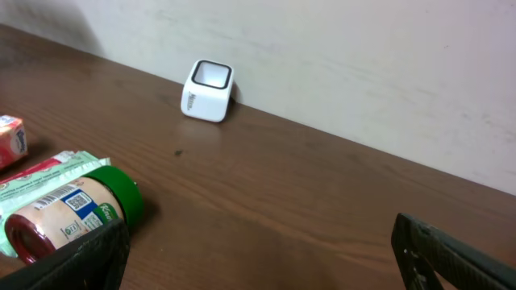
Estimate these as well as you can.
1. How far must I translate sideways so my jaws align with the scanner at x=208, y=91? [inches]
left: 3.5 inches
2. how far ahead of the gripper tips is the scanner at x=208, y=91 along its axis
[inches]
~15.7 inches
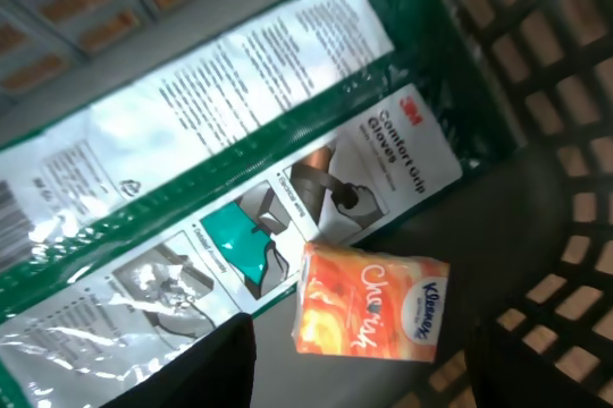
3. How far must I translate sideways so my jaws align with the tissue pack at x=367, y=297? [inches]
right: 0.2 inches
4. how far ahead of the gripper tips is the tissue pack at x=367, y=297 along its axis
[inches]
~2.7 inches
